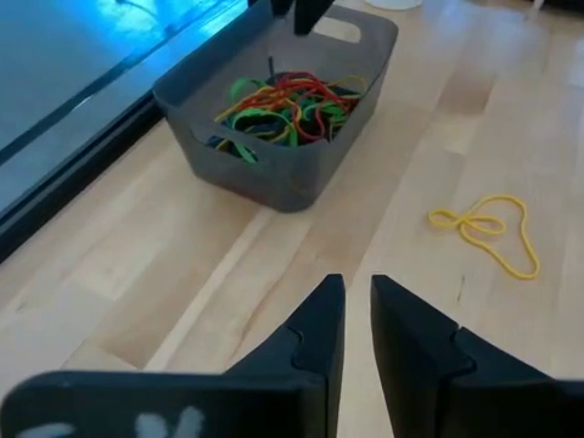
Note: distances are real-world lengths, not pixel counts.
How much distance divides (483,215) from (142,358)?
280 millimetres

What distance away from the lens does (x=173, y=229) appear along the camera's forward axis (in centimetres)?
31.7

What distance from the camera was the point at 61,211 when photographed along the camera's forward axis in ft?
1.080

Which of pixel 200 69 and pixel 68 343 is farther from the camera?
pixel 200 69

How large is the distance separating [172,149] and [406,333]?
0.341 meters

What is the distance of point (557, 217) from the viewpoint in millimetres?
321

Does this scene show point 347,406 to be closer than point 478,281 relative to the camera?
Yes

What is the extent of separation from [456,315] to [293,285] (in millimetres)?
117

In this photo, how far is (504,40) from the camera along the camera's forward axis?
49.3 cm

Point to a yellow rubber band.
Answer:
[487,229]

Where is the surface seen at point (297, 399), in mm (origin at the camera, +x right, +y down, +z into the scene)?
(0, 16, 35)

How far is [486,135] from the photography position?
0.383 m

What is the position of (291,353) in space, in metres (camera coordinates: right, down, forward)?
(0.000, 0.021, 0.063)

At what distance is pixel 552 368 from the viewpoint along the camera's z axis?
246 mm

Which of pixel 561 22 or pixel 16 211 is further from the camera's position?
pixel 561 22

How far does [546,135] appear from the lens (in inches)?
15.07

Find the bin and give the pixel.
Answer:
[281, 135]

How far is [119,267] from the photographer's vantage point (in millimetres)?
297

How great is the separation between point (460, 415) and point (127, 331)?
25.8 centimetres
